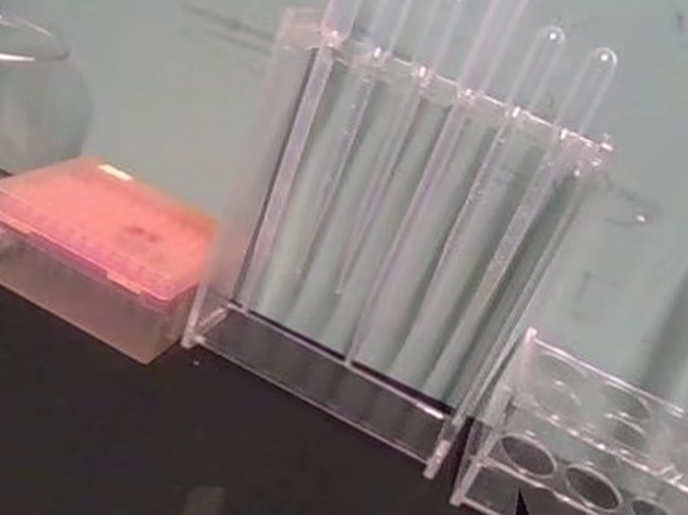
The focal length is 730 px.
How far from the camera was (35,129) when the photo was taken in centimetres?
39.3

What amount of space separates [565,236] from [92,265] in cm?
24.6

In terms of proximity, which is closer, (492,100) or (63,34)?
(492,100)

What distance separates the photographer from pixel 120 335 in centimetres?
37.3

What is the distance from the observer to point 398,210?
16.06 inches

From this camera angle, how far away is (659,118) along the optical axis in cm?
35.4

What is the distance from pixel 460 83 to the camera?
0.37m

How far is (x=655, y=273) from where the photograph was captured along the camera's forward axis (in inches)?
14.94

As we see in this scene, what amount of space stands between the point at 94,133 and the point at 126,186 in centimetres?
5.6

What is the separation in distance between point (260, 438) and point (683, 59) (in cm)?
27.1

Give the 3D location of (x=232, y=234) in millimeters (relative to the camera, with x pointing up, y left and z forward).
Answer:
(13, 63, 412)

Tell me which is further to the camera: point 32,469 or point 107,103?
point 107,103

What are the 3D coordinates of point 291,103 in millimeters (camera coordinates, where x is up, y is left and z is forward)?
(86, 30, 409)

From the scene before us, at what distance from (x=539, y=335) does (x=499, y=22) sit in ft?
0.56

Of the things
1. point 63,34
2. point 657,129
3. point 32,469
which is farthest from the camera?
point 63,34

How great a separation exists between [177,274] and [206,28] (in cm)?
14.4

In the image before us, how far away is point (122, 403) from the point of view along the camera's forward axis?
34.1cm

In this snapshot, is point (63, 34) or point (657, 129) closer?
point (657, 129)

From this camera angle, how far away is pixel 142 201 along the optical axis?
41.5cm

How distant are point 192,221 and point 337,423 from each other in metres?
0.14

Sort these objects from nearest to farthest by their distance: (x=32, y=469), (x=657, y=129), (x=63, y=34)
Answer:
(x=32, y=469) → (x=657, y=129) → (x=63, y=34)

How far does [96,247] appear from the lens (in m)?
0.36

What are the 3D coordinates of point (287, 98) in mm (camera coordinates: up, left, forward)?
(89, 32, 409)
